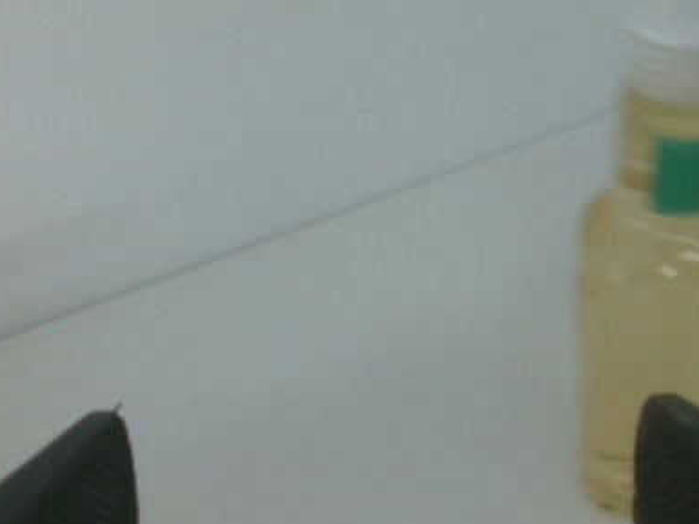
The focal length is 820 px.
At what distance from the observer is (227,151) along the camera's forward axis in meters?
0.484

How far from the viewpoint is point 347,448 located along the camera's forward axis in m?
0.385

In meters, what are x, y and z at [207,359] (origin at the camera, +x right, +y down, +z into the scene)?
(-0.078, 0.054, 0.456)

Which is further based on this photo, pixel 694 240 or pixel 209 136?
pixel 209 136

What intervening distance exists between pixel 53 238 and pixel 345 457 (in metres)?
0.223

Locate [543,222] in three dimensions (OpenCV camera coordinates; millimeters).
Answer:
(116, -24, 489)

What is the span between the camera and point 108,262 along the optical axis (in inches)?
19.74

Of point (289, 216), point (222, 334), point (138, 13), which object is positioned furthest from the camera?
point (289, 216)

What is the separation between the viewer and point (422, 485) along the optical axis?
1.184ft

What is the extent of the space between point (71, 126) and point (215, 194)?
0.092 metres

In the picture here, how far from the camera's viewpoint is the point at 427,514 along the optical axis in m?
0.350

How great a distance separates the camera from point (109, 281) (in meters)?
0.510

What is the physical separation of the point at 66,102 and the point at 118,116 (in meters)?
0.028

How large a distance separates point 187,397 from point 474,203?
0.212m

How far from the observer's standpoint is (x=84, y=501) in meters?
0.099

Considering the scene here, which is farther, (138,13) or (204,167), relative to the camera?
(204,167)

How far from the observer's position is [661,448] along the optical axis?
10.7 cm

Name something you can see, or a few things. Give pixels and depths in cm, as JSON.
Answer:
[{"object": "tea bottle", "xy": [685, 254], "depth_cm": 25.3}]
